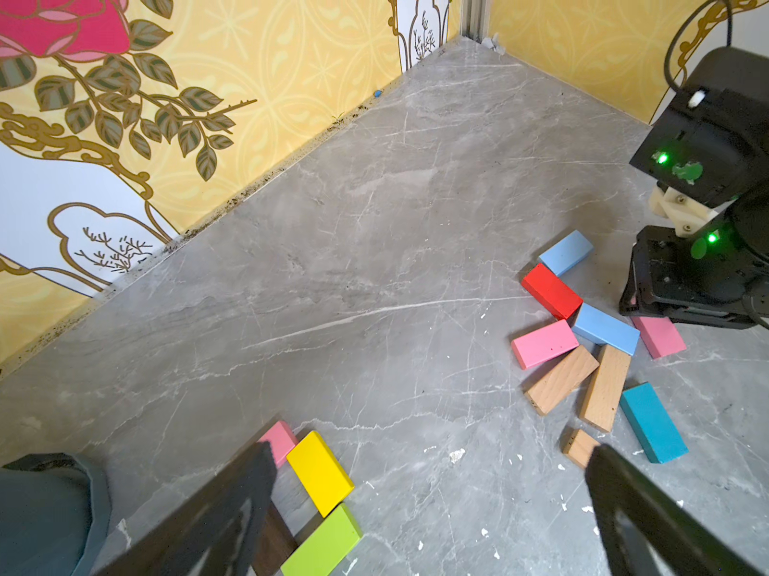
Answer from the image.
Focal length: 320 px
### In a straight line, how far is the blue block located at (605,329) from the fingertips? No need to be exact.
around 297 millimetres

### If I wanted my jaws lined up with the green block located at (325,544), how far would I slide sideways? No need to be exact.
left: 81 millimetres

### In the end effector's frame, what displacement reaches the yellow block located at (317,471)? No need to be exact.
left: 94 millimetres, down: 184 millimetres and forward: 120 millimetres

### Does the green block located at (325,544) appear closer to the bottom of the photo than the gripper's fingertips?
yes

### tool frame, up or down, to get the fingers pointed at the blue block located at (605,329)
down

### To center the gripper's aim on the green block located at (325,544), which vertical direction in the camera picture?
down

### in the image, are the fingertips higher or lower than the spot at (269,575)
higher

